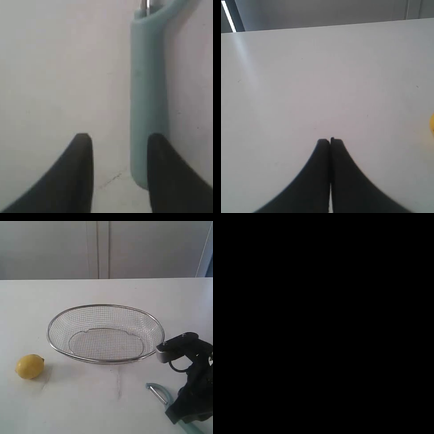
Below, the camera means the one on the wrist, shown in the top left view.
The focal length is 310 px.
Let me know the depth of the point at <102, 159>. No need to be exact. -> approximately 19 centimeters
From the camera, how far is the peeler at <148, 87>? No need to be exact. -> approximately 17 centimeters
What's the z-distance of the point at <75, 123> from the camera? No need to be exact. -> approximately 19 centimeters
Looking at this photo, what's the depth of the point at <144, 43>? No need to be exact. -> approximately 16 centimeters
